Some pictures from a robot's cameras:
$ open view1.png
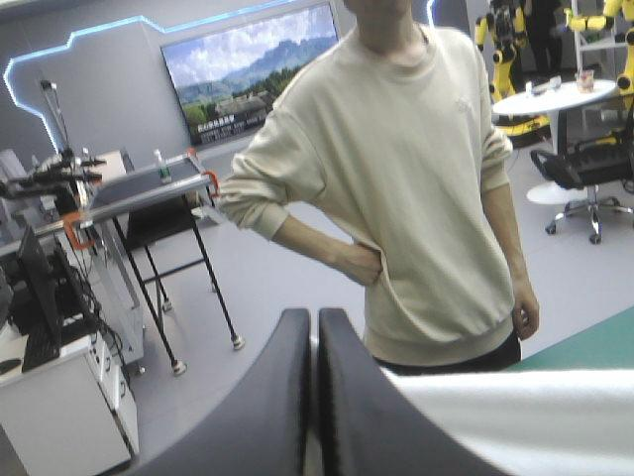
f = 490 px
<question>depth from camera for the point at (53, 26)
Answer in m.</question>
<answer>4.28 metres</answer>
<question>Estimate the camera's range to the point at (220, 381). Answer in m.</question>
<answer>2.79 metres</answer>
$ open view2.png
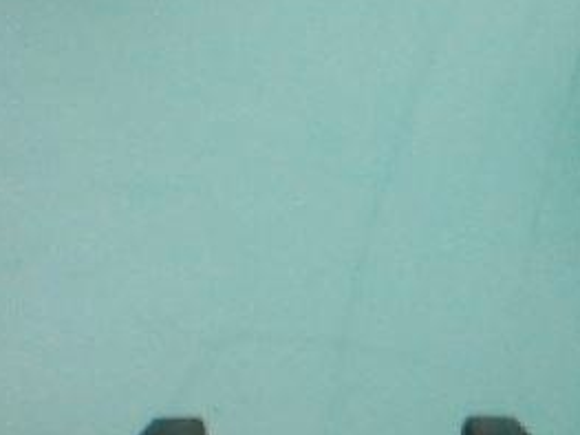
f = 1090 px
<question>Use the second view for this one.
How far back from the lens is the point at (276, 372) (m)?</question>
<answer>0.20 metres</answer>
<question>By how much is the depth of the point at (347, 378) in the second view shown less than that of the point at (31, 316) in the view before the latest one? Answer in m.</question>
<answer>2.04 metres</answer>
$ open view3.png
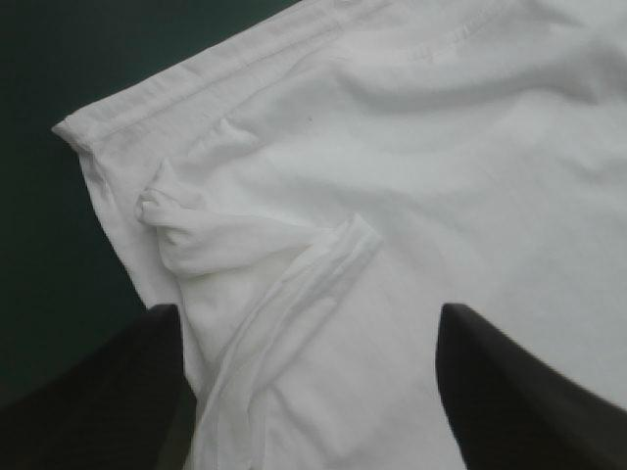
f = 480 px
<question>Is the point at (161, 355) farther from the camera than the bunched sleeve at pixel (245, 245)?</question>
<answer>nope</answer>
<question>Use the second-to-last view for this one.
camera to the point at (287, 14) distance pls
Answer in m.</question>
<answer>0.22 metres</answer>
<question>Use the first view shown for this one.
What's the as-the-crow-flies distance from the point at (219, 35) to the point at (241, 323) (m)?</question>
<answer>2.69 metres</answer>
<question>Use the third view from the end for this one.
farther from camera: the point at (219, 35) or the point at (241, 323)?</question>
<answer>the point at (219, 35)</answer>
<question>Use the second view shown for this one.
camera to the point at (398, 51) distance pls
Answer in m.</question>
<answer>0.22 metres</answer>
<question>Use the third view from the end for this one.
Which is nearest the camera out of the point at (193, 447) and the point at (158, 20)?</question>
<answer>the point at (193, 447)</answer>
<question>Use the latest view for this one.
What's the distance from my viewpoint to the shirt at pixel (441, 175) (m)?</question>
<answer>0.30 metres</answer>
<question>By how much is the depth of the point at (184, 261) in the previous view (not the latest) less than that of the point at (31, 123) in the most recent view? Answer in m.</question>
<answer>0.09 metres</answer>
